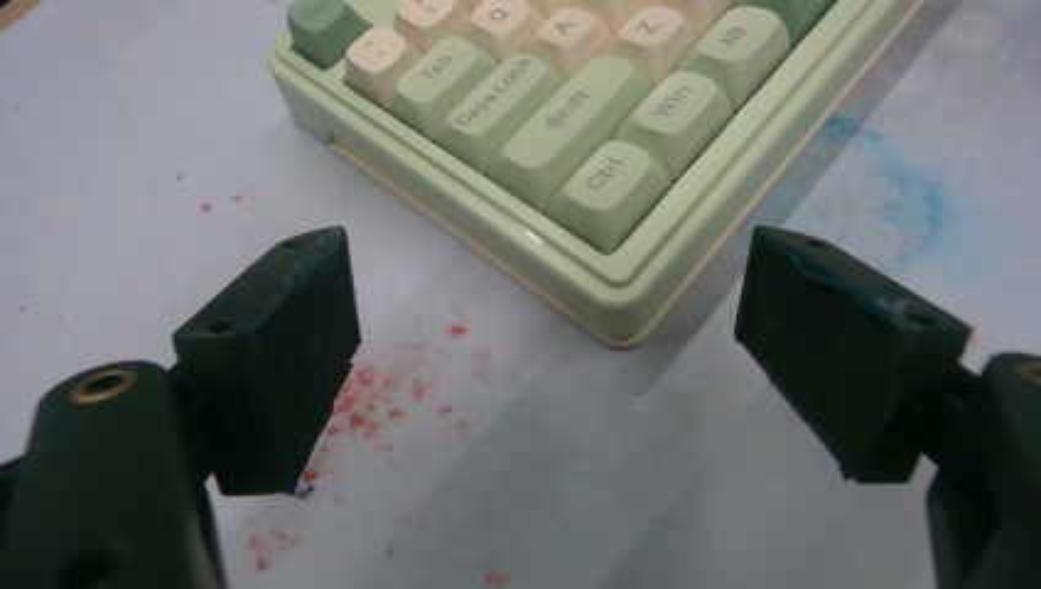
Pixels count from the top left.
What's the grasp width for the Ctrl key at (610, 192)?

About 2.2cm across.

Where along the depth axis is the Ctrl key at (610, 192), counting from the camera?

11.0cm from the camera.

